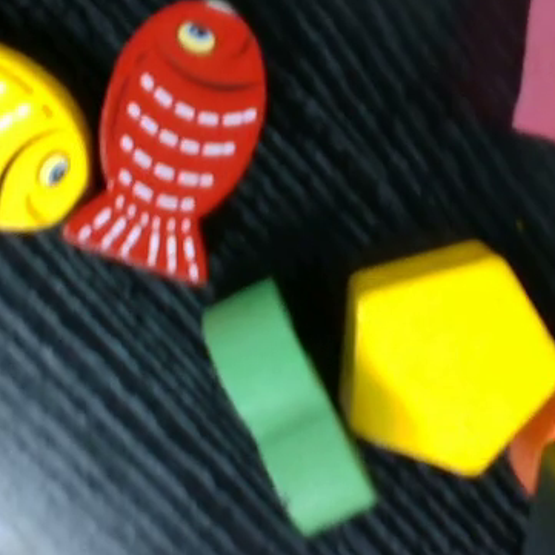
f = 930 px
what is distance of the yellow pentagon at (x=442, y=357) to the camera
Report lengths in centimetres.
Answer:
14.3 centimetres
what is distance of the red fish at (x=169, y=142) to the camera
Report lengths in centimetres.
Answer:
13.8 centimetres
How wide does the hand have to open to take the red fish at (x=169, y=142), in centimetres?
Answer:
2.3 centimetres
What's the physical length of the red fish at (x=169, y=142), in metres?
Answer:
0.041 metres
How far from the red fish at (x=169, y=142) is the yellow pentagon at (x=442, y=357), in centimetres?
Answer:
5.3 centimetres
